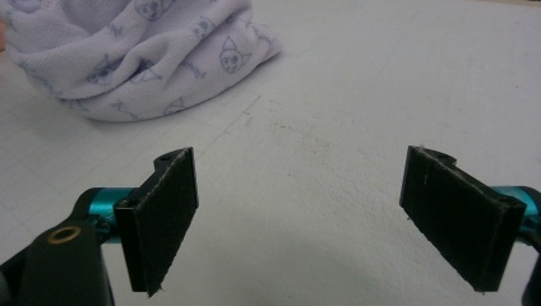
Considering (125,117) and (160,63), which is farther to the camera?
(125,117)

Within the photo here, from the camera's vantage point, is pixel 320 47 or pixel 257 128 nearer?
pixel 257 128

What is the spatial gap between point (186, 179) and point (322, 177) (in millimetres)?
94

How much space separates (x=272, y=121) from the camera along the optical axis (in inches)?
8.03

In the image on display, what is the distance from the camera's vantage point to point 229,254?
139 millimetres

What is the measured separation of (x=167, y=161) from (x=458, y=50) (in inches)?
10.83

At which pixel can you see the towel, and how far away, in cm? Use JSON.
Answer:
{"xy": [134, 51], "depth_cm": 18.4}

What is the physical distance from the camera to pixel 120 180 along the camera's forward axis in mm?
180

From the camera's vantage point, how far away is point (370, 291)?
12.2 centimetres

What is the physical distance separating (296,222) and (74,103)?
174mm

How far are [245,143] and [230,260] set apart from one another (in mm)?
81

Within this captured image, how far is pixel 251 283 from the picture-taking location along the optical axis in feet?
0.42

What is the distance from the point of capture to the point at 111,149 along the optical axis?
20.0cm

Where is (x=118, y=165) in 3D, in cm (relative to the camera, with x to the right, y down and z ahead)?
(-10.4, 0.9, 18.9)

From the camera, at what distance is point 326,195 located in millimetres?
157

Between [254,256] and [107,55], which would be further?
[107,55]

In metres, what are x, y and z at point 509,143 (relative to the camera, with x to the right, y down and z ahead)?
(0.149, -0.006, 0.171)

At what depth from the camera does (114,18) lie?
182 millimetres
